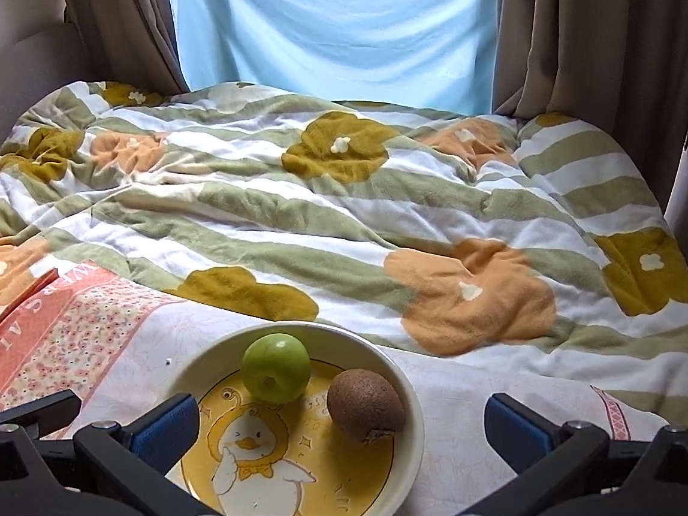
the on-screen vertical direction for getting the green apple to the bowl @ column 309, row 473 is down
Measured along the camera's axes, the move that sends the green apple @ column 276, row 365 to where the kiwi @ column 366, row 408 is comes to 6.5 cm right, 2.6 cm down and 2.3 cm back.
